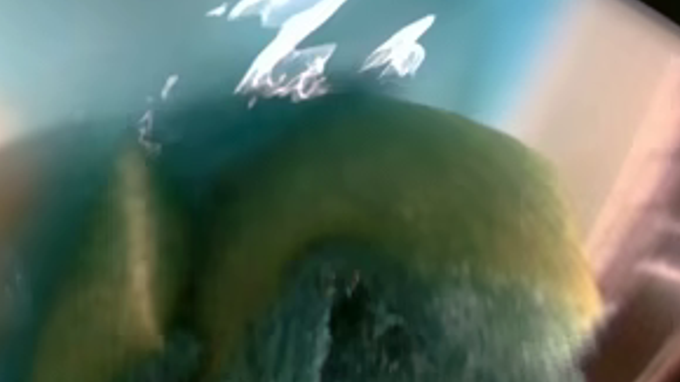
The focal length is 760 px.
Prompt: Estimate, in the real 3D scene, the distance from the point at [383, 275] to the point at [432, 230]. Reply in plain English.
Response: ~0.7 cm

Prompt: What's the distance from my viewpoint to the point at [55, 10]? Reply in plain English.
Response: That's 6.4 cm.

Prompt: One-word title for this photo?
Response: Blur

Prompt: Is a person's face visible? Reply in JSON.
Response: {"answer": "no"}

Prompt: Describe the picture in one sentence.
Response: A very blurry close-up shows a rounded green and yellowish shape with teal, streaky areas below it, bright white glints above, and a pinkish-beige background at the right.

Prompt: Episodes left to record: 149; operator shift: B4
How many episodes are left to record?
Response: 149 episodes

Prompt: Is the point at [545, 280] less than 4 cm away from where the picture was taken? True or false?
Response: false

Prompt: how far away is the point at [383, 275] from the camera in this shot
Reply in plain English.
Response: It's roughly 7.7 cm from the lens.

